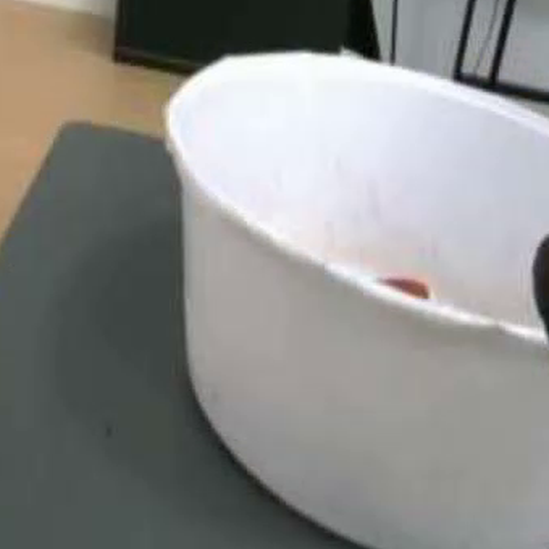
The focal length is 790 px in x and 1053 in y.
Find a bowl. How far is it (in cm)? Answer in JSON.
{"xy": [394, 328], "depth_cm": 25.8}
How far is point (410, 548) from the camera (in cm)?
30.2
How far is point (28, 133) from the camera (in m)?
0.57
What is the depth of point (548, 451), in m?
0.28
